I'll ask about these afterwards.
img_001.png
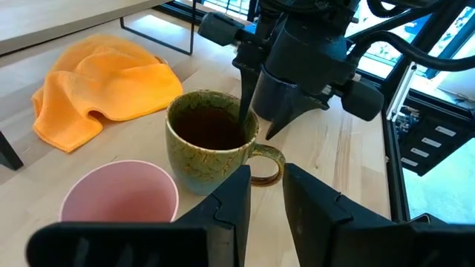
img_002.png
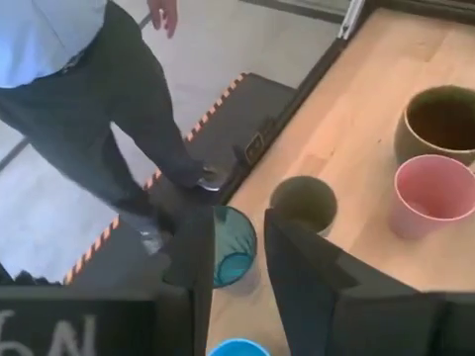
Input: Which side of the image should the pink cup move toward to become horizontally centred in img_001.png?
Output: Right.
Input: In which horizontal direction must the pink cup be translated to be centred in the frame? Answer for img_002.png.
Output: Left.
